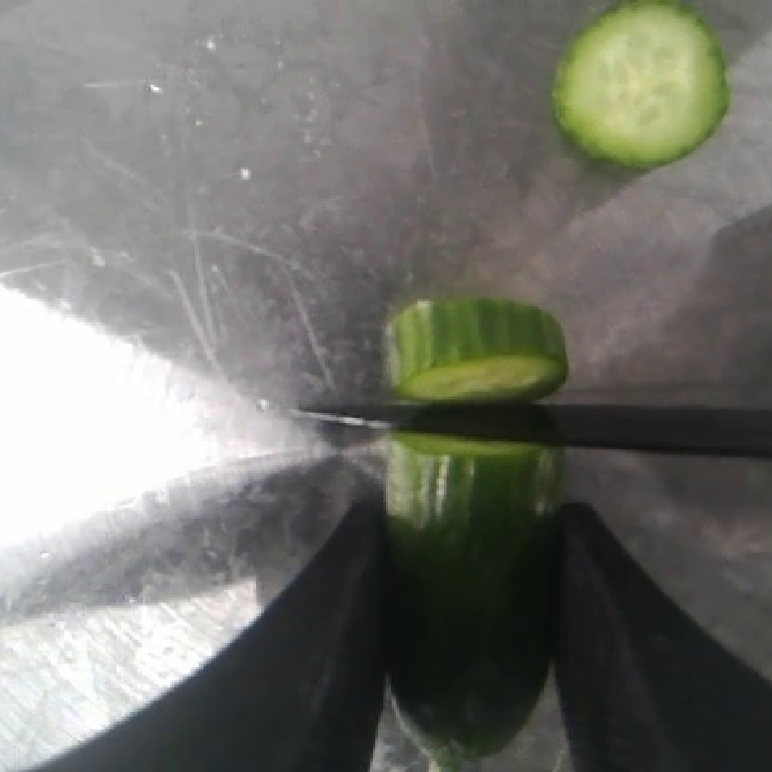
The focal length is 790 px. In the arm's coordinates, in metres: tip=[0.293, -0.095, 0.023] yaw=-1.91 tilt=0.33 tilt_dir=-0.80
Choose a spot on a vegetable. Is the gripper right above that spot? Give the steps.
Vegetable: at (472, 613)
Spot straight below the gripper: (470, 560)
Gap right in the picture ≈ -0.003 m
Gap up in the picture ≈ -0.001 m
Picture right, in the arm's axes = (cos(yaw), sin(yaw)) = (cos(-1.91), sin(-1.91)) = (-0.333, -0.943)
Picture up, in the arm's axes = (-sin(yaw), cos(yaw)) = (0.943, -0.333)
Move = gap right * picture right + gap up * picture up = -0.003 * (-0.333, -0.943) + (-0.001) * (0.943, -0.333) = (0.000, 0.003) m
New position = tip + move = (0.293, -0.095) + (0.000, 0.003) = (0.293, -0.092) m
Length of the move = sqrt(0.000^2 + 0.003^2) = 0.003 m
Lined up (within 0.02 m)? 0.003 < 0.02, so yes
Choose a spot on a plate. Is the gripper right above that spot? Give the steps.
Plate: at (140, 242)
Spot straight below the gripper: (470, 560)
Gap right in the picture ≈ -0.047 m
Gap up in the picture ≈ 0.047 m
Picture right, in the arm's axes = (cos(yaw), sin(yaw)) = (cos(-1.91), sin(-1.91)) = (-0.333, -0.943)
Picture up, in the arm's axes = (-sin(yaw), cos(yaw)) = (0.943, -0.333)
Move = gap right * picture right + gap up * picture up = -0.047 * (-0.333, -0.943) + 0.047 * (0.943, -0.333) = (0.060, 0.029) m
New position = tip + move = (0.293, -0.095) + (0.060, 0.029) = (0.353, -0.066) m
Length of the move = sqrt(0.060^2 + 0.029^2) = 0.067 m
Lined up (within 0.02 m)? 0.067 >= 0.02, so no
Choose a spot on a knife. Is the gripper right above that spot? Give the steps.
Knife: at (702, 430)
Spot straight below the gripper: (470, 560)
Gap right in the picture ≈ 0.038 m
Gap up in the picture ≈ 0.018 m
Picture right, in the arm's axes = (cos(yaw), sin(yaw)) = (cos(-1.91), sin(-1.91)) = (-0.333, -0.943)
Picture up, in the arm's axes = (-sin(yaw), cos(yaw)) = (0.943, -0.333)
Move = gap right * picture right + gap up * picture up = 0.038 * (-0.333, -0.943) + 0.018 * (0.943, -0.333) = (0.004, -0.042) m
New position = tip + move = (0.293, -0.095) + (0.004, -0.042) = (0.297, -0.137) m
Length of the move = sqrt(0.004^2 + (-0.042)^2) = 0.042 m
Lined up (within 0.02 m)? 0.042 >= 0.02, so no
